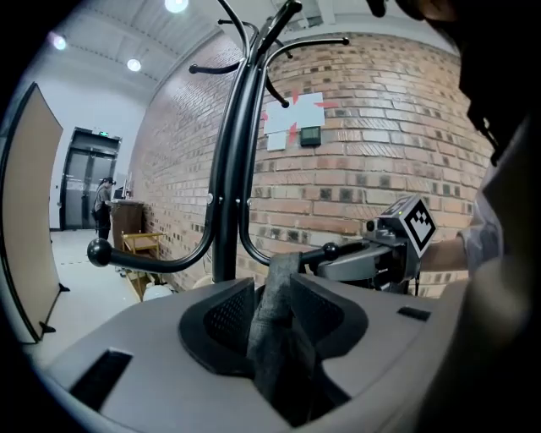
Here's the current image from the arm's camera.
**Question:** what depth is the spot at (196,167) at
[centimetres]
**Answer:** 78.5

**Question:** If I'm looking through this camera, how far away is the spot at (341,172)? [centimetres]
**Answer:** 44.5

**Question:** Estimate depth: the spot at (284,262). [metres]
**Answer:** 0.134

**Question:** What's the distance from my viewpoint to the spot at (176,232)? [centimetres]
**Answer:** 88.6

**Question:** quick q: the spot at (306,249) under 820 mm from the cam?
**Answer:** Yes

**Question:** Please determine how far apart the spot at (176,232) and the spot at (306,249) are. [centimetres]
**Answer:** 99.6

